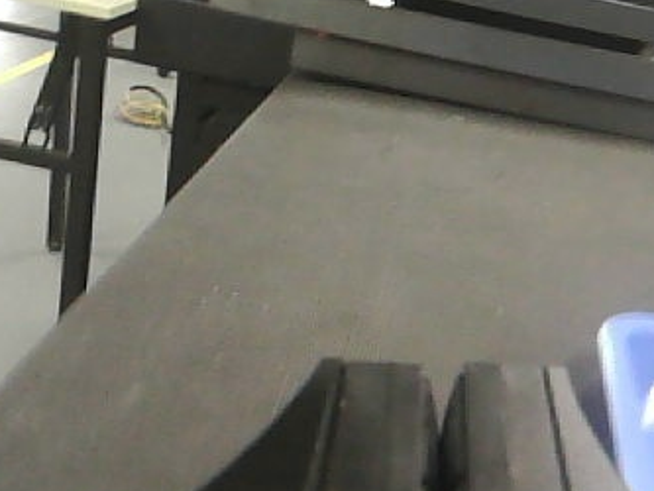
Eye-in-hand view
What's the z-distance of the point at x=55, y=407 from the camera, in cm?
40.1 centimetres
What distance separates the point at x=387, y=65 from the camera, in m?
0.953 metres
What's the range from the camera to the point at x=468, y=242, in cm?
64.6 centimetres
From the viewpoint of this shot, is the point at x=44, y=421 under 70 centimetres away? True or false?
True
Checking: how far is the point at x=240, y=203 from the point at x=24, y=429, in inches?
11.8 inches
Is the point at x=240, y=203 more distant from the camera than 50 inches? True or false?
False
